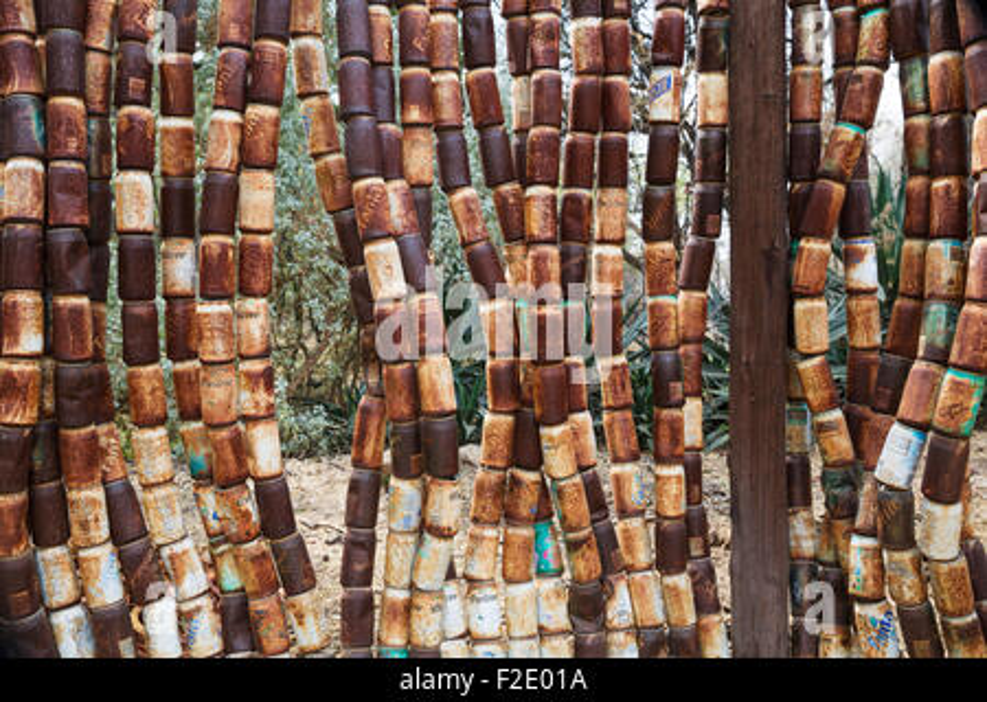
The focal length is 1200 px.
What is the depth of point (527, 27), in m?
2.542
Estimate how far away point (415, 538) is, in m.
2.494
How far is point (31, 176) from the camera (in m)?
2.328
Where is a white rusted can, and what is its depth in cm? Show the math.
Location: (900, 455)
Edge pixels: (891, 485), (909, 426)
Size in pixels = √((909 - 891)² + (485 - 426)²) = 62 px
Real size ≈ 12.0 cm
Distance from the camera = focal length × real size / size in pixels = 1200 × 12.0 / 62 = 232.3 cm
